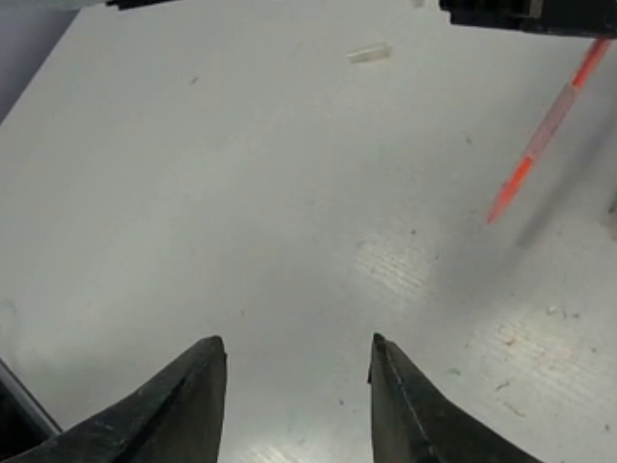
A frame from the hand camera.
> Quick one: lateral offset from the jaws to the orange pen seen at column 563, row 102? Reply in plain English.
I need to move sideways to line up with the orange pen seen at column 563, row 102, and the move is 168 mm right.
> What advance is still needed to bring the fingertips level with the orange pen seen at column 563, row 102? Reply in plain English.
The orange pen seen at column 563, row 102 lies ahead of the gripper tips, along the gripper axis, by 303 mm.
